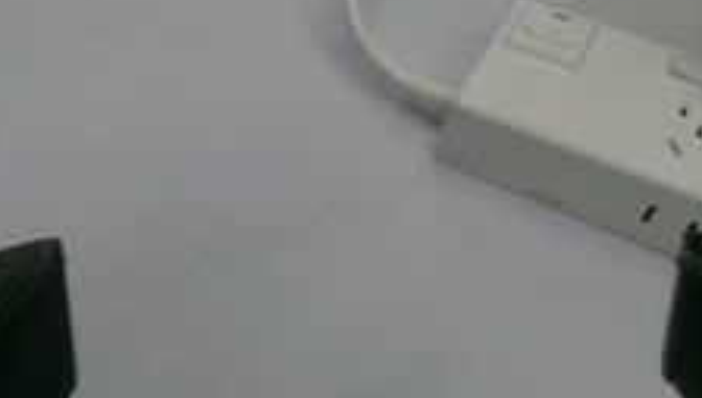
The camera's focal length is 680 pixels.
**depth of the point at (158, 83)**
9.7 inches.

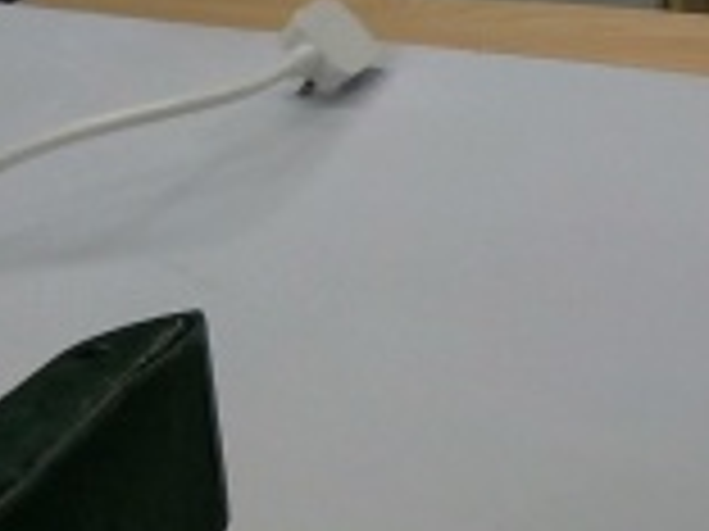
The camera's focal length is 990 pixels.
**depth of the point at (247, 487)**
11.2 inches.

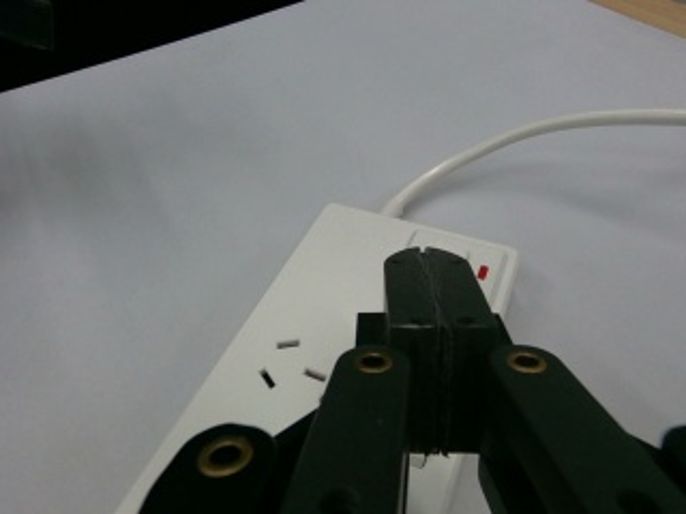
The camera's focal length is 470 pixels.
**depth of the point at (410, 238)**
7.3 inches.

